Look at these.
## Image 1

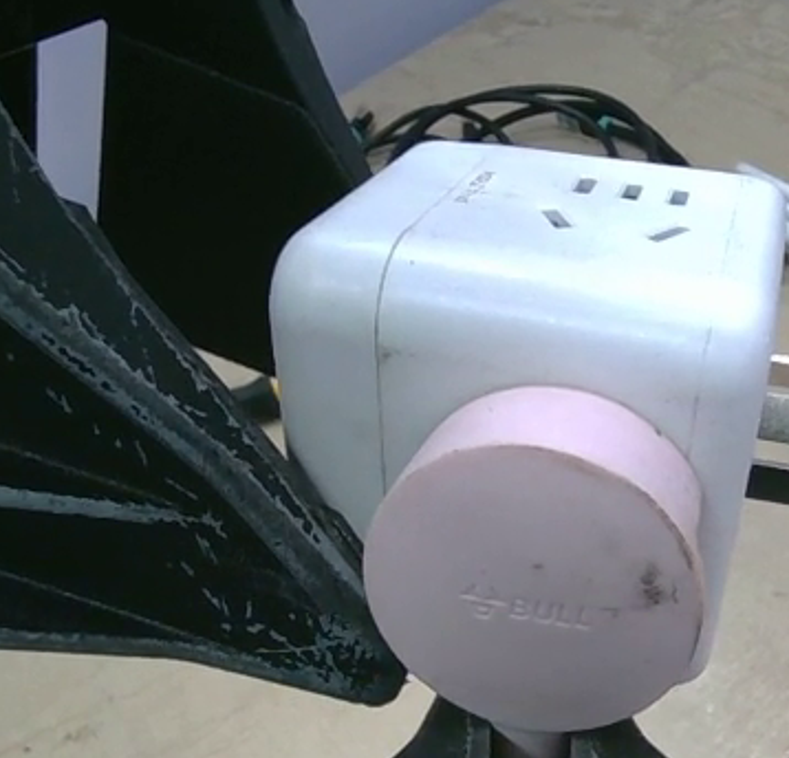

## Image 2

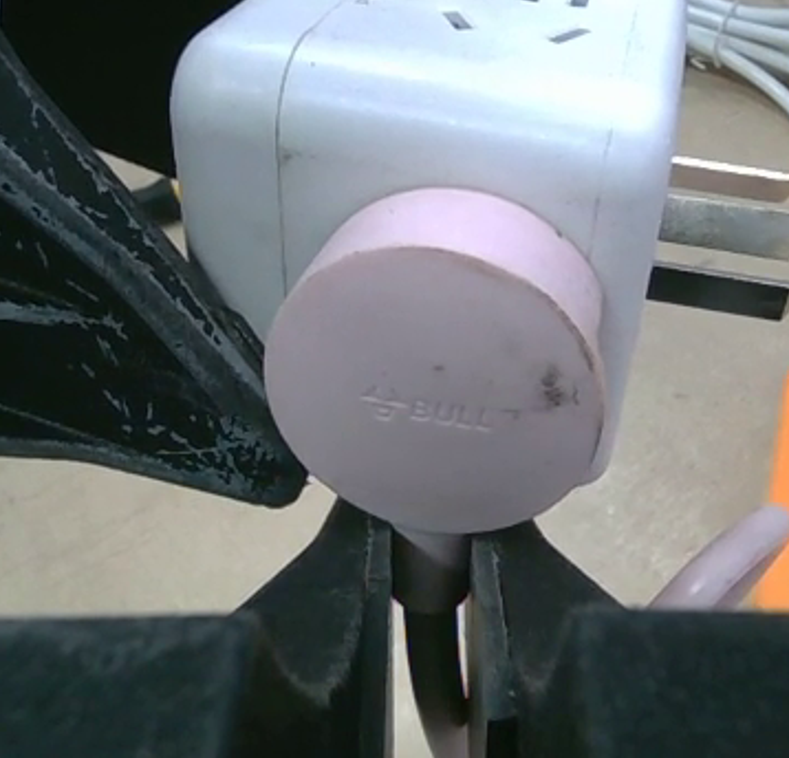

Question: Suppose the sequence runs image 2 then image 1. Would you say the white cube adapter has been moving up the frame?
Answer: no

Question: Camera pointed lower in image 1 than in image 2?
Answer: no

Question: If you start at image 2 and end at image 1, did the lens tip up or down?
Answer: up

